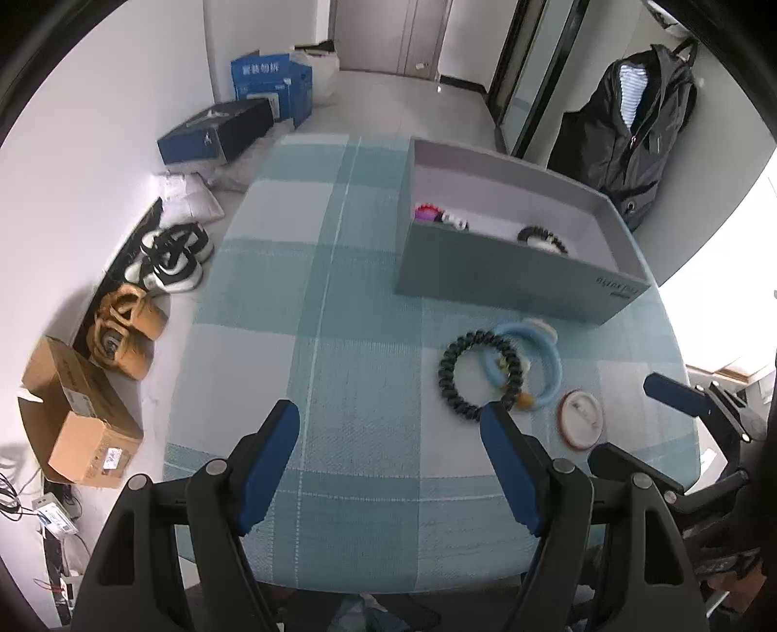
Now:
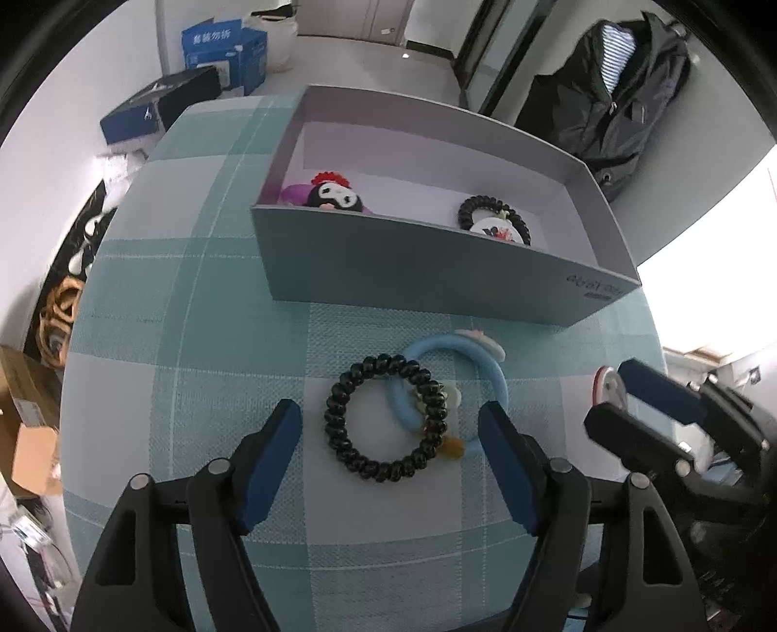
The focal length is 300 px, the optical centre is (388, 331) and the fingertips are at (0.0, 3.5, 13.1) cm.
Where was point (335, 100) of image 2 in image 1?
[433, 151]
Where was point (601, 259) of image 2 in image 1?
[620, 267]
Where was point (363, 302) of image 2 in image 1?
[460, 297]
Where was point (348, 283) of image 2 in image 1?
[454, 281]
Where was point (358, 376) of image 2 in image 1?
[462, 345]
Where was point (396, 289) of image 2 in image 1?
[484, 287]
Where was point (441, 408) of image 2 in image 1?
[519, 367]
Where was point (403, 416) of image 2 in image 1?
[492, 375]
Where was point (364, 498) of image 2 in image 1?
[467, 436]
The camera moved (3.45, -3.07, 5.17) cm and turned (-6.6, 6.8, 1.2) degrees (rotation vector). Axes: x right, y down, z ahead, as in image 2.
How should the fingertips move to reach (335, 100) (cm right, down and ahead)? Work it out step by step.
Same point in image 1: (433, 151)
Lens distortion: too large to triangulate
Estimated depth ≈ 12.0 cm
Right of the camera ≈ -2.7 cm
Down from the camera ≈ -12.0 cm
Offset = (right, down, depth) − fingertips = (-2.7, -12.0, 12.0) − (0.0, 3.5, 13.1) = (-2.7, -15.5, -1.1) cm
Would the fingertips close on that exact spot? no
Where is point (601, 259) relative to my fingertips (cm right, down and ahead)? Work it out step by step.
Same point in image 1: (620, 267)
Lens distortion: too large to triangulate
Estimated depth ≈ 14.2 cm
Right of the camera ≈ 12.7 cm
Down from the camera ≈ -4.3 cm
Offset = (right, down, depth) − fingertips = (12.7, -4.3, 14.2) − (0.0, 3.5, 13.1) = (12.7, -7.8, 1.1) cm
Would the fingertips close on that exact spot? no
